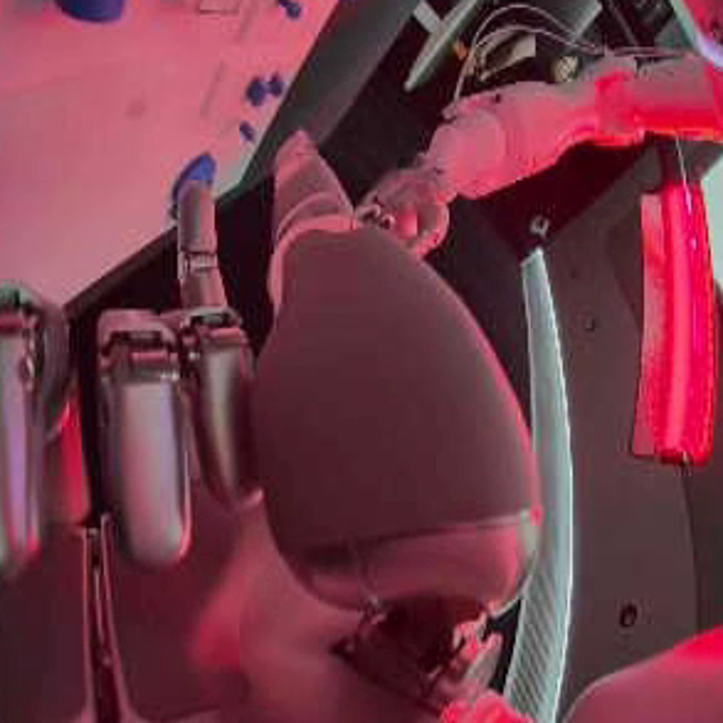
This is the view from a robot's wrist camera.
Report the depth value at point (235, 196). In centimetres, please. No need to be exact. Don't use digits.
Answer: fifty-two centimetres
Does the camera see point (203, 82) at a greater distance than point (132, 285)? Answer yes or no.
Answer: no
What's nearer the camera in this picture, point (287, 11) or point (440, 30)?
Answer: point (287, 11)
